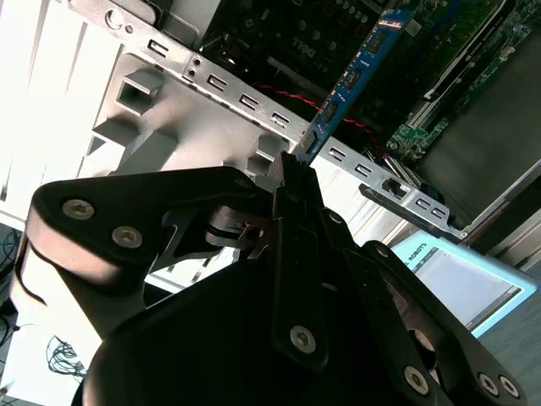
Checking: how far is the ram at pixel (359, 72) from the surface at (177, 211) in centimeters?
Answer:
10.3 cm
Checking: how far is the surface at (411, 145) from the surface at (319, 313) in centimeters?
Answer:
34.9 cm
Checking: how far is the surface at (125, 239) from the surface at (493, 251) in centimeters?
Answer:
52.3 cm
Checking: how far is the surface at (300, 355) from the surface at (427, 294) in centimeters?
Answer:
6.6 cm
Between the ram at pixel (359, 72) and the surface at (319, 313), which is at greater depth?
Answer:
the ram at pixel (359, 72)
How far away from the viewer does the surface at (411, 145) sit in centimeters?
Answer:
37.9 cm
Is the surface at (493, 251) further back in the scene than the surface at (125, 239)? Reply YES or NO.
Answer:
YES
